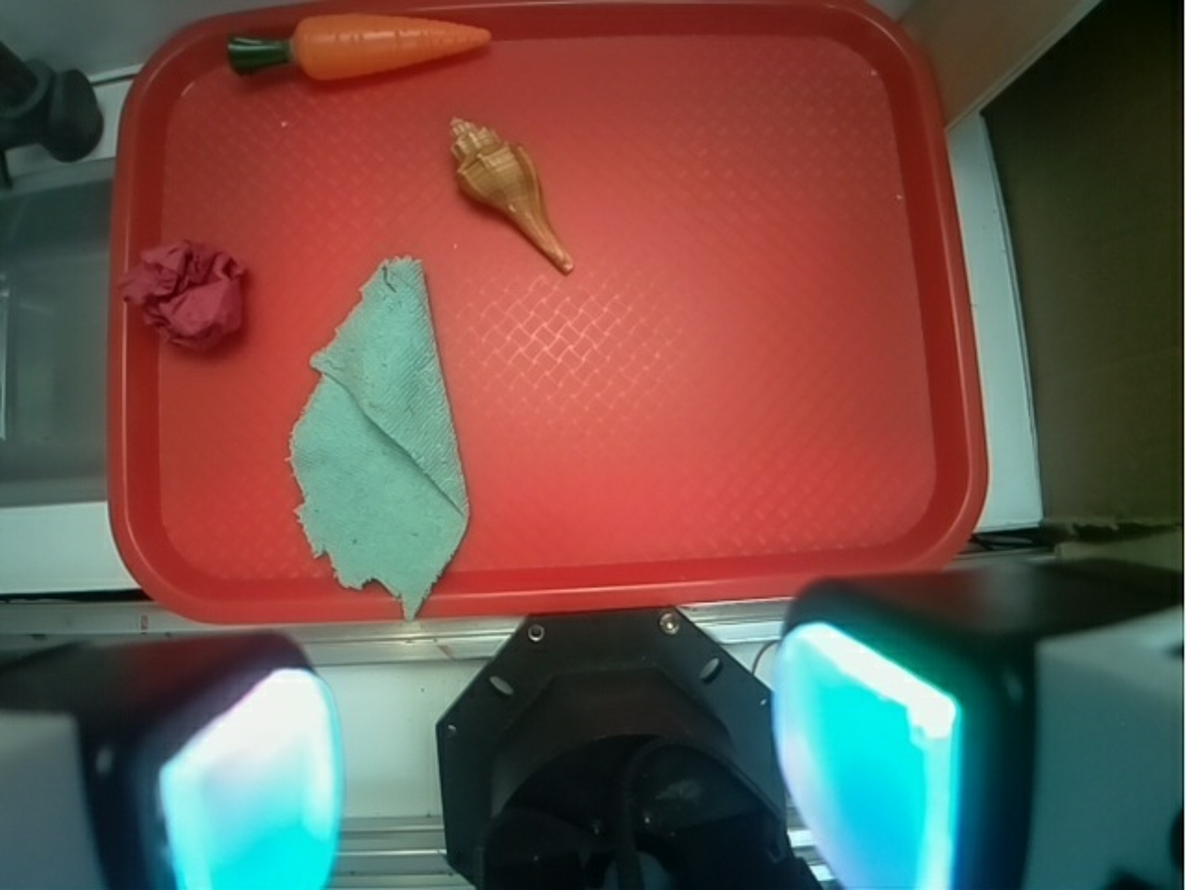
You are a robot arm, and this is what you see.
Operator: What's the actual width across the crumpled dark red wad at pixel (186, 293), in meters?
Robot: 0.050 meters
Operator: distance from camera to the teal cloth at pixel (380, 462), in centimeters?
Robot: 27.7 centimeters
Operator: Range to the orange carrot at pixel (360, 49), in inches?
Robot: 10.9 inches
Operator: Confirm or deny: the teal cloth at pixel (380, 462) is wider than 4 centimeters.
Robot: Yes
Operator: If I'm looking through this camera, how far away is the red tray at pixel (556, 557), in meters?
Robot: 0.283 meters
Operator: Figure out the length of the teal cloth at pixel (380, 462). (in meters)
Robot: 0.137 meters
